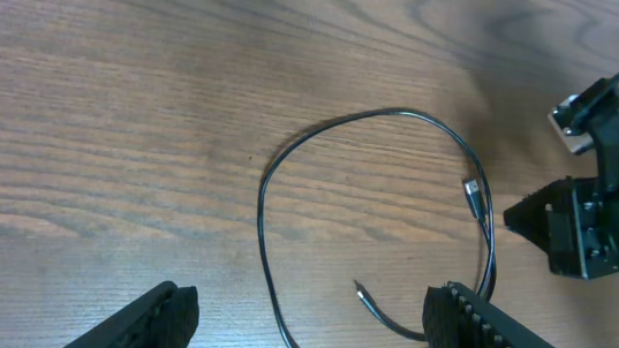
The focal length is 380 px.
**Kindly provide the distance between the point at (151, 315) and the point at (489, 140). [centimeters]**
41.1 centimeters

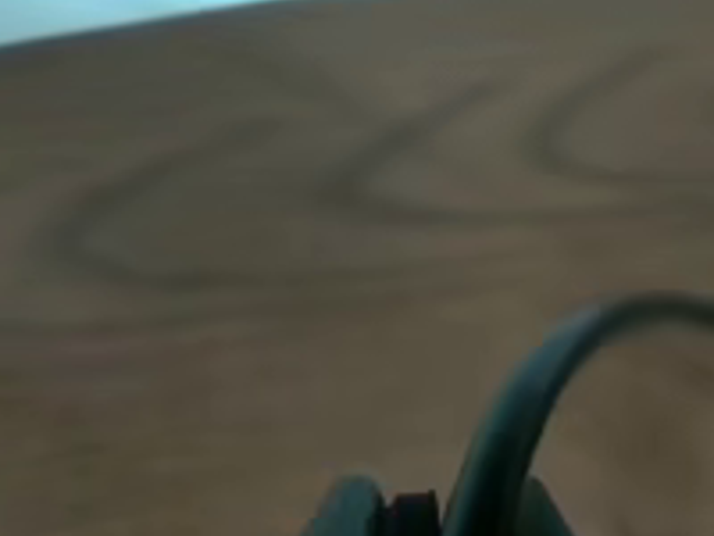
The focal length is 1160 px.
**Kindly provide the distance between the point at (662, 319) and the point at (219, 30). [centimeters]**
23.2 centimeters

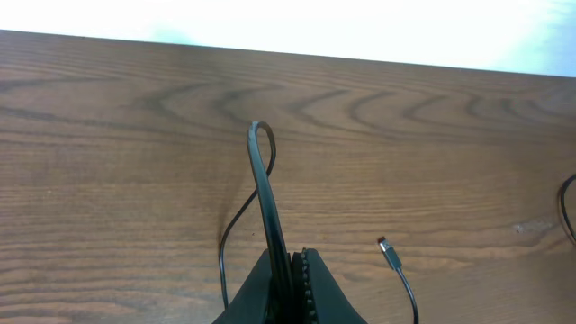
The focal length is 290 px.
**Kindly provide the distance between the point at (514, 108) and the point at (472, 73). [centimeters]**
10.5 centimeters

